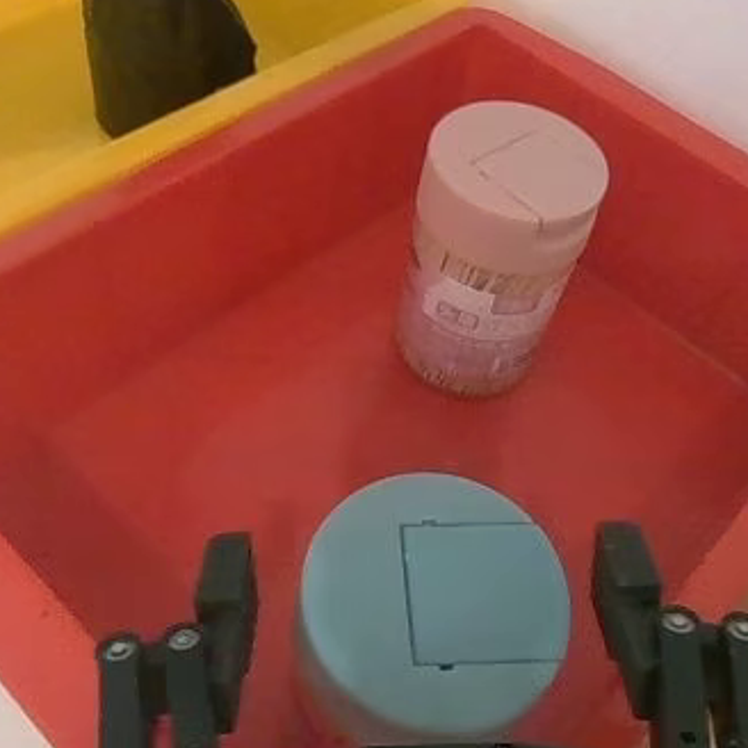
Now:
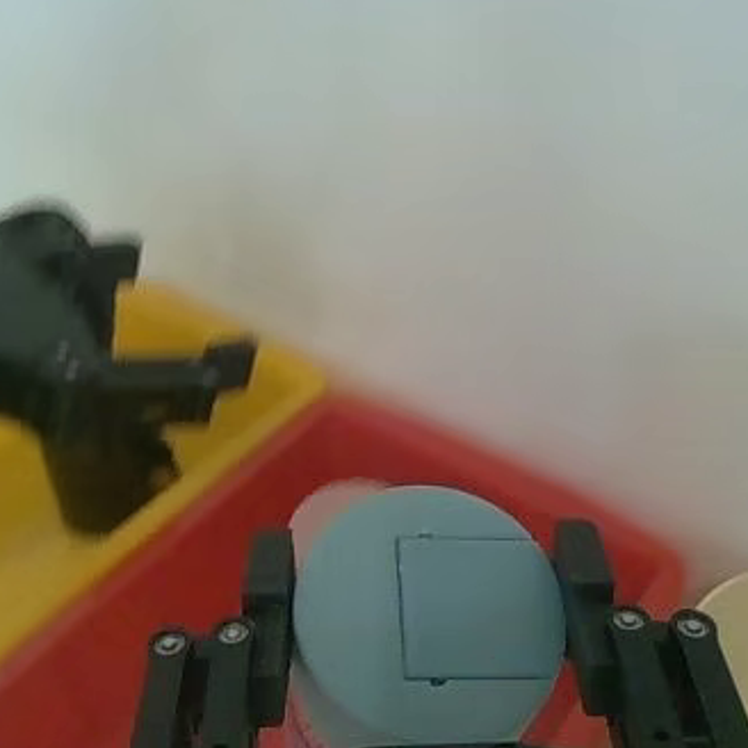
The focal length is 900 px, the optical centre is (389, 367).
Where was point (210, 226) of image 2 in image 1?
out of view
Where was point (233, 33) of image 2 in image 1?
out of view
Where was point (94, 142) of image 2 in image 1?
out of view
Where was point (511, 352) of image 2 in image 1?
out of view
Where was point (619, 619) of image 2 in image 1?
on the gripper
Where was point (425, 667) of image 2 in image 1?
moved
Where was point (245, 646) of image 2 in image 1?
on the gripper
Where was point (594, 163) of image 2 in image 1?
out of view
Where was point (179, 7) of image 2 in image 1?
out of view
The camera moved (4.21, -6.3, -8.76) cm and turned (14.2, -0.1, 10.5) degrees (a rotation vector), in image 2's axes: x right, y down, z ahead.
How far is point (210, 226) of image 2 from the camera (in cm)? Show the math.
Match in image 1: out of view, so can't triangulate
Depth ≈ 45.1 cm
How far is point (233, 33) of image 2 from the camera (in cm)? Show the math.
Match in image 1: out of view, so can't triangulate
Depth ≈ 37.7 cm
